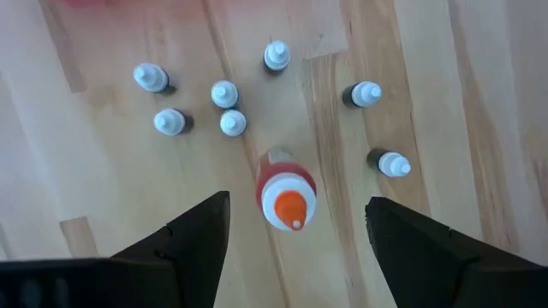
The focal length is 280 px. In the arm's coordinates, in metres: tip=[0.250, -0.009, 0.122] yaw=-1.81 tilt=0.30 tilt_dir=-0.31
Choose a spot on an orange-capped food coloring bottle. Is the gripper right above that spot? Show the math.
Orange-capped food coloring bottle: pixel (286, 185)
Where the gripper would land: (297, 195)
Error right in the image ≈ -0.005 m
Error up in the image ≈ 0.004 m
Image right, in the arm's axes = (cos(yaw), sin(yaw)) = (cos(-1.81), sin(-1.81)) = (-0.237, -0.972)
Image up, in the arm's axes = (-sin(yaw), cos(yaw)) = (0.972, -0.237)
Move = error right * image right + error up * image up = -0.005 * (-0.237, -0.972) + 0.004 * (0.972, -0.237) = (0.005, 0.004) m
Goal = tip + move = (0.250, -0.009) + (0.005, 0.004) = (0.255, -0.005) m
Length of the move = sqrt(0.005^2 + 0.004^2) = 0.006 m
Lined up (within 0.02 m)? 0.006 < 0.02, so yes
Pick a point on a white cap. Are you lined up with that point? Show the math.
White cap: pixel (395, 166)
Where the gripper would land: (297, 195)
Error right in the image ≈ 0.074 m
Error up in the image ≈ 0.008 m
Image right, in the arm's axes = (cos(yaw), sin(yaw)) = (cos(-1.81), sin(-1.81)) = (-0.237, -0.972)
Image up, in the arm's axes = (-sin(yaw), cos(yaw)) = (0.972, -0.237)
Move = error right * image right + error up * image up = 0.074 * (-0.237, -0.972) + 0.008 * (0.972, -0.237) = (-0.010, -0.074) m
Goal = tip + move = (0.250, -0.009) + (-0.010, -0.074) = (0.240, -0.083) m
Length of the move = sqrt((-0.010)^2 + (-0.074)^2) = 0.075 m
Lined up (within 0.02 m)? 0.075 >= 0.02, so no
